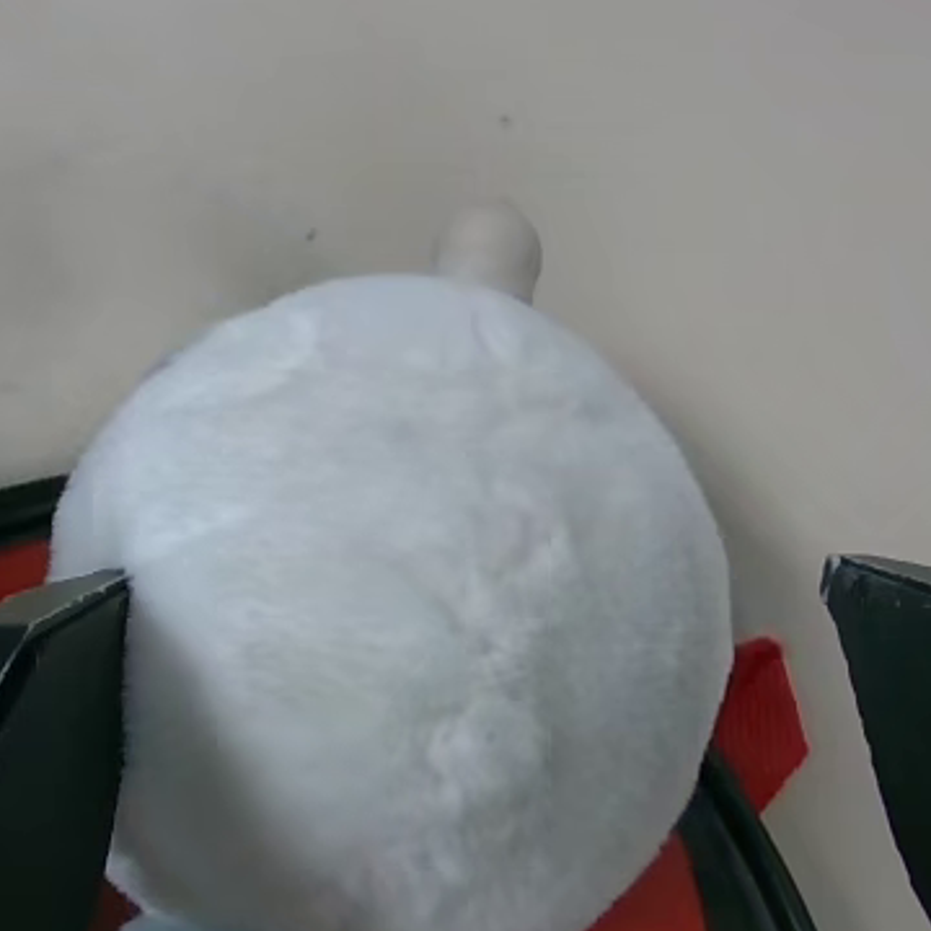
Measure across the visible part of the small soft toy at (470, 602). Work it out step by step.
Physical size ≈ 6.5 cm
Edge pixels: (128, 756), (702, 499)
Apparent size = sqrt((702 - 128)^2 + (756 - 499)^2) = 629 px
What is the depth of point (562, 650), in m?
0.09
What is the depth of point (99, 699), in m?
0.09
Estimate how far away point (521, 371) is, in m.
0.10
